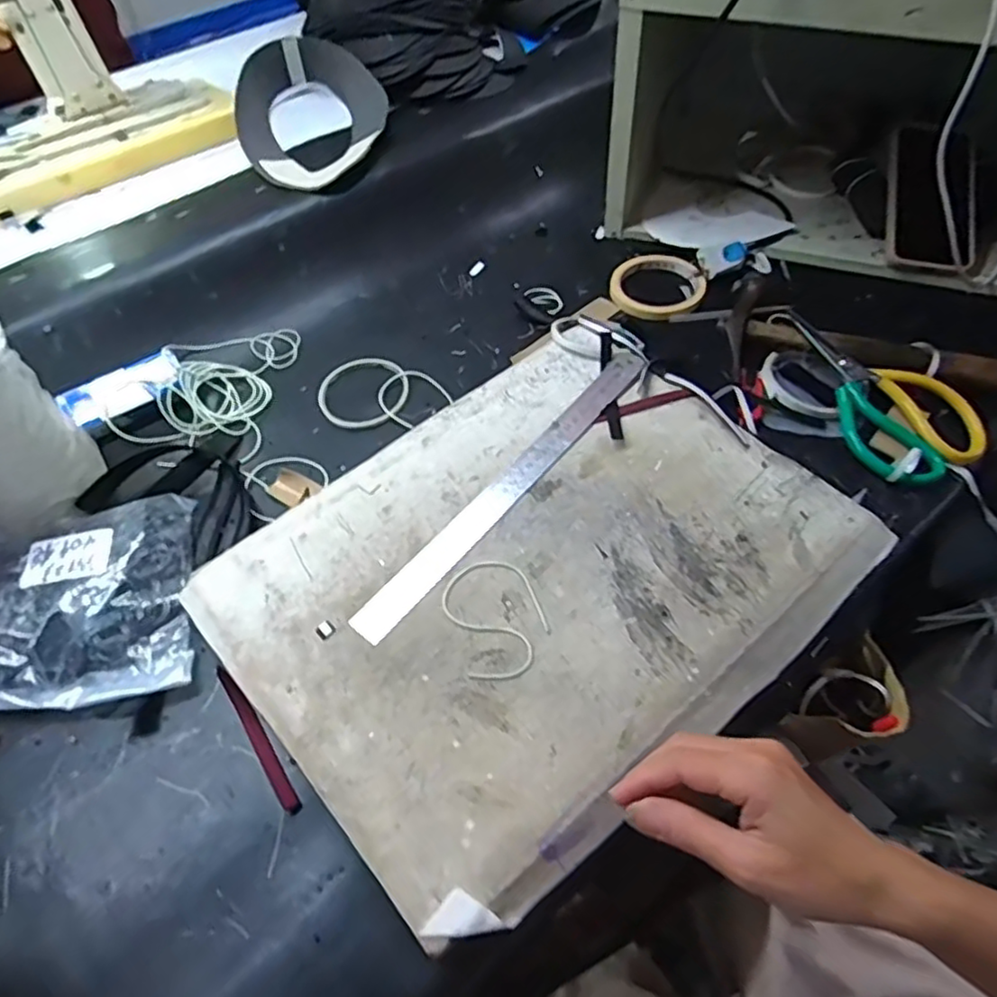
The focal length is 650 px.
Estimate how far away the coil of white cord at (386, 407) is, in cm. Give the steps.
Endpoints: (316, 398), (452, 398)
Physical span ≈ 12.6 cm
Span in the image = 452 − 316 = 136 px
Distance from the camera = focal length × physical span / span in the image = 650 × 12.6 / 136 = 60.2 cm
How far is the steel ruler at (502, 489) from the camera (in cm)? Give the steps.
Endpoints: (359, 636), (640, 355)
Physical span ≈ 30.8 cm
Span in the image = √((640 − 359)² + (636 − 355)²) = 397 px
Distance from the camera = focal length × physical span / span in the image = 650 × 30.8 / 397 = 50.4 cm
